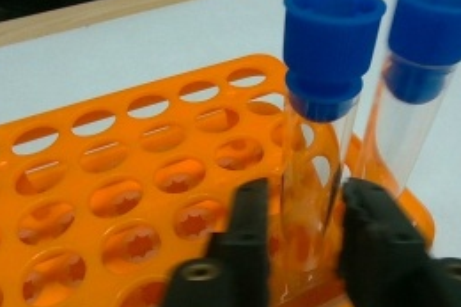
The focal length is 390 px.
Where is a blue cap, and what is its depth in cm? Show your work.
Location: (327, 70)
Opposite edges: (284, 54), (371, 54)
Size in the image = 371 - 284 = 87 px
Real size ≈ 1.2 cm
Distance from the camera = focal length · real size / size in the image = 390 · 1.2 / 87 = 5.4 cm
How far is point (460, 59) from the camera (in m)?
0.074
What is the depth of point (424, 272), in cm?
7.1
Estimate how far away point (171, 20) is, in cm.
31.2
